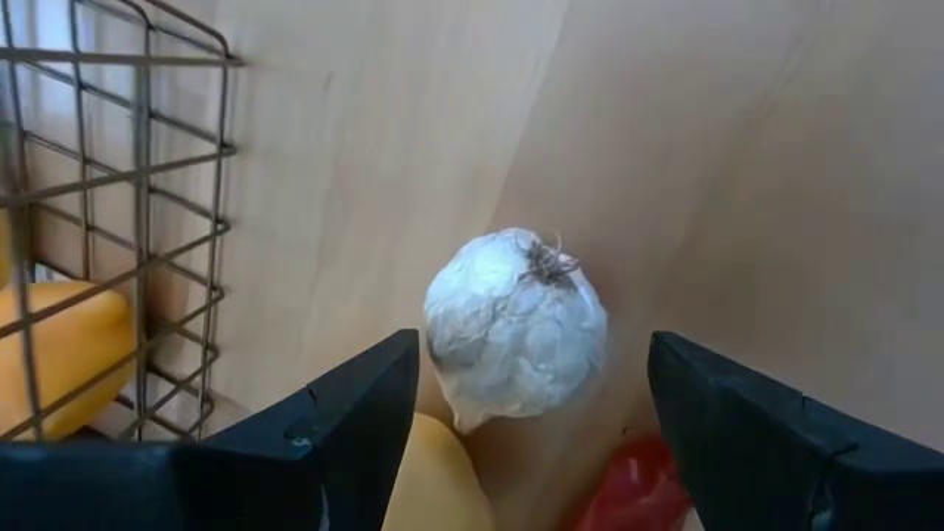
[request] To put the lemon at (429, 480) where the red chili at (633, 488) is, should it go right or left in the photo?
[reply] Right
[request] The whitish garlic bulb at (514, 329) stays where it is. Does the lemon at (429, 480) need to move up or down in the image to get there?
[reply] Up
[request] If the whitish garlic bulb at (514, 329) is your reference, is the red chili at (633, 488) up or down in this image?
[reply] Down
